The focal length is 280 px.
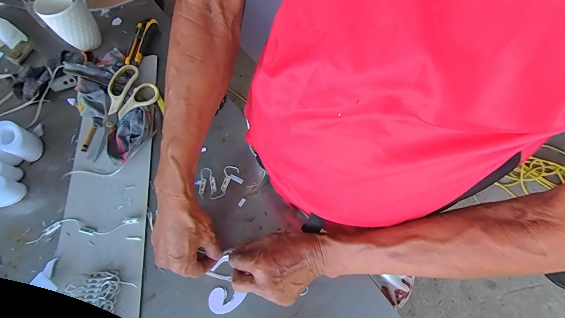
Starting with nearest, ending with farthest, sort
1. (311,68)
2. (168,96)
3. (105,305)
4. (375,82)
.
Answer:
(375,82), (311,68), (168,96), (105,305)

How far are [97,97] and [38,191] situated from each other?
0.19 meters

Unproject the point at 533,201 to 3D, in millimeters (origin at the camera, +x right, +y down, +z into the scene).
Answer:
(232, 39, 261)

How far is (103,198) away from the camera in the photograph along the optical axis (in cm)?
47.3

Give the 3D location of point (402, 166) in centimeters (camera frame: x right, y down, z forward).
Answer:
(10.5, 0.7, 24.5)

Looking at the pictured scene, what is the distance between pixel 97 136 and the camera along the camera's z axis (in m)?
0.52

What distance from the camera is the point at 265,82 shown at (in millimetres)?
294

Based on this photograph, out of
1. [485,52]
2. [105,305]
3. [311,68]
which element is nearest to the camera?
[485,52]

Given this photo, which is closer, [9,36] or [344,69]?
[344,69]

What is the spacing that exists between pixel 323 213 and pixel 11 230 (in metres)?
0.52

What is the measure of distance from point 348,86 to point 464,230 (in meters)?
0.20

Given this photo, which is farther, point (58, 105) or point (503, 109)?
point (58, 105)

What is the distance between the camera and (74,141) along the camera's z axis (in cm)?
52.8

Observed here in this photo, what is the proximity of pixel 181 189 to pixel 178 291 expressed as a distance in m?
0.18

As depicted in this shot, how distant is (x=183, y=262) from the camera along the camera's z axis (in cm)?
34.3

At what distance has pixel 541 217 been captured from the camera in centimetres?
24.8

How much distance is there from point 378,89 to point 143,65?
0.54 metres

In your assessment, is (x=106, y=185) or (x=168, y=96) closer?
(x=168, y=96)

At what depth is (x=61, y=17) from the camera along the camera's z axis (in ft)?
1.77

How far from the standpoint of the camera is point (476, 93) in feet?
0.55

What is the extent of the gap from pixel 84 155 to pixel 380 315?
0.55m

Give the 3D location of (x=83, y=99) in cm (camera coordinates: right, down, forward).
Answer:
(-36.6, -11.0, 51.9)

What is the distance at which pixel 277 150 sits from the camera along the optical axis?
0.997 ft
